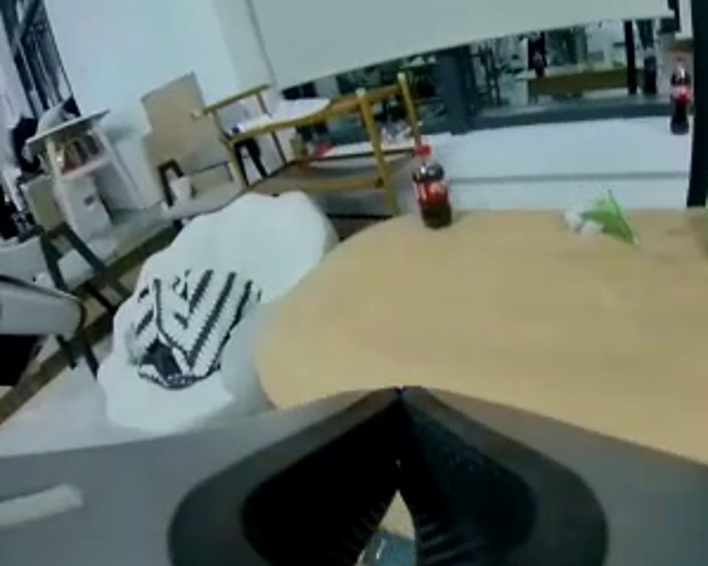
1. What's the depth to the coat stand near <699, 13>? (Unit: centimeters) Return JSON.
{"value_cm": 36}
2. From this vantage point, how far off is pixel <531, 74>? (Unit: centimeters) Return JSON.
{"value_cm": 177}
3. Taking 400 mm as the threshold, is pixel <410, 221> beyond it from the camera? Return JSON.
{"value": true}
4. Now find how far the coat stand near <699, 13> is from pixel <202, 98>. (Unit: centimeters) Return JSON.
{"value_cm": 202}
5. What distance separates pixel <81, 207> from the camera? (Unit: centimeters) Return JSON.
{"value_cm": 217}
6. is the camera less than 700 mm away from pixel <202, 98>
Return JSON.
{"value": false}
